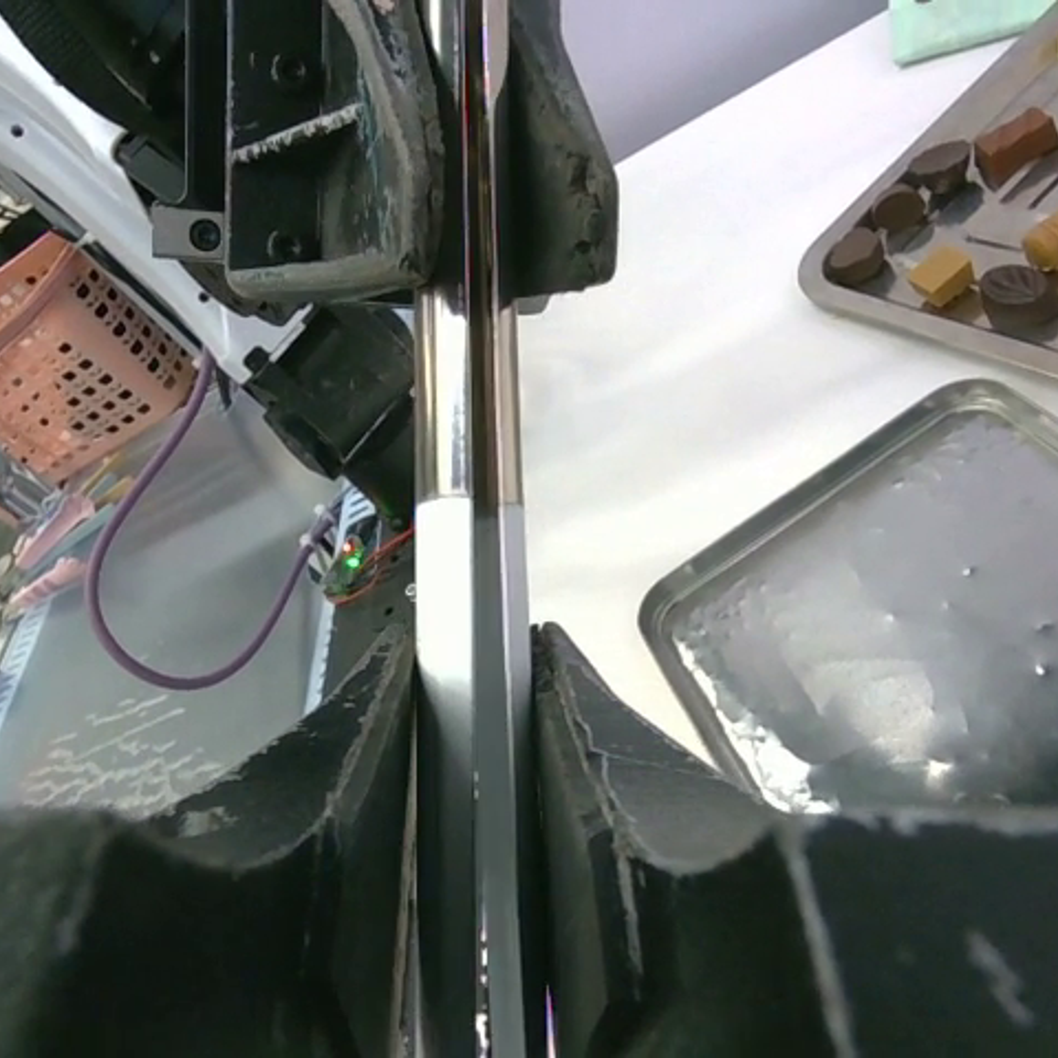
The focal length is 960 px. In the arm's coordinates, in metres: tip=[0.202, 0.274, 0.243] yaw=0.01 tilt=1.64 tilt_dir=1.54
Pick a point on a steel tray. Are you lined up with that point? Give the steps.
Steel tray: pixel (977, 629)
Where the gripper would land, going straight down: (880, 1030)
Offset right in the image ≈ 0.072 m
Offset up in the image ≈ 0.125 m
Image right, in the arm's axes = (cos(yaw), sin(yaw)) = (cos(0.01), sin(0.01)) = (1.000, 0.010)
Image up, in the arm's axes = (-sin(yaw), cos(yaw)) = (-0.010, 1.000)
Move = offset right × image right + offset up × image up = 0.072 × (1.000, 0.010) + 0.125 × (-0.010, 1.000) = (0.071, 0.126) m
Target = tip + move = (0.202, 0.274) + (0.071, 0.126) = (0.273, 0.400) m
Distance to move = √(0.071² + 0.126²) = 0.145 m
Lined up (within 0.02 m)? 0.145 ≥ 0.02, so no
